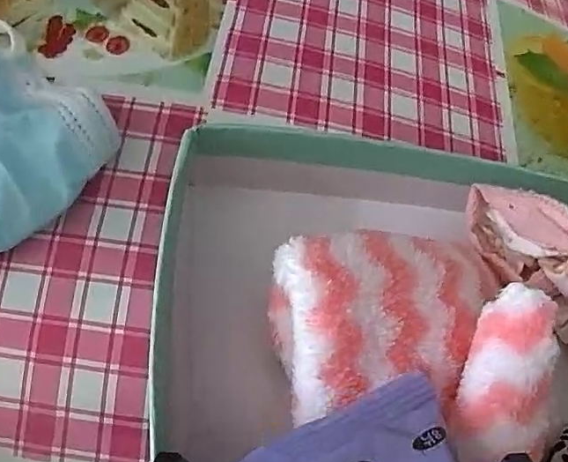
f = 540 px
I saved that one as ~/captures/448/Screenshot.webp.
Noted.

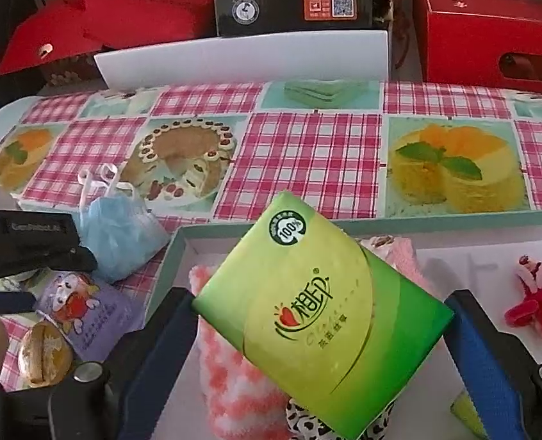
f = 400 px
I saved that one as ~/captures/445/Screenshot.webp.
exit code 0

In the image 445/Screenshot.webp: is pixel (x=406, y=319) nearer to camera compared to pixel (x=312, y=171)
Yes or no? Yes.
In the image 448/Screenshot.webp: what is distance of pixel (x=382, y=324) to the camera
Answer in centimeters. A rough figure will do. 13
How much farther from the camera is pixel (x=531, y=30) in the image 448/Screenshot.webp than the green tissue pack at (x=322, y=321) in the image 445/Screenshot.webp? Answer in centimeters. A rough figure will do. 16
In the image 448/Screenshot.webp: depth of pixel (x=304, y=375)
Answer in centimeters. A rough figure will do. 12
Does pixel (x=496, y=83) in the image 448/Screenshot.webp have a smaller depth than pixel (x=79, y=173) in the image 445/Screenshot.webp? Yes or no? Yes.
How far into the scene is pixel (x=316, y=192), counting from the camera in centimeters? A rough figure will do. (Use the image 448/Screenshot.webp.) 18
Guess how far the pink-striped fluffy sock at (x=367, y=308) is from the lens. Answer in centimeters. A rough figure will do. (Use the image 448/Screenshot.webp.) 13
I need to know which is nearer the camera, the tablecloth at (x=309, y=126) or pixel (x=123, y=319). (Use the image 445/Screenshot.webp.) pixel (x=123, y=319)
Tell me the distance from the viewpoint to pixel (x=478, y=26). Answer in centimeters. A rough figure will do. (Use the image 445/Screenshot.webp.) 36
